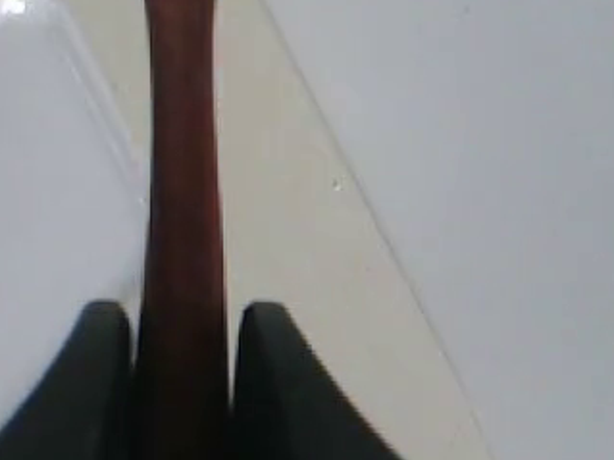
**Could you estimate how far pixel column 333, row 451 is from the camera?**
Depth: 0.087 metres.

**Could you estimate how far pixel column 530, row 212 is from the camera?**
Depth: 0.581 metres.

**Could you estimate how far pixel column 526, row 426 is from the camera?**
Depth: 0.744 metres.

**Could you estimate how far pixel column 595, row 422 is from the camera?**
Depth: 0.693 metres.

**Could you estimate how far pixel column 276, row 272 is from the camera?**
Depth: 0.580 metres.

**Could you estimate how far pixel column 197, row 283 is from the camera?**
Depth: 0.104 metres.

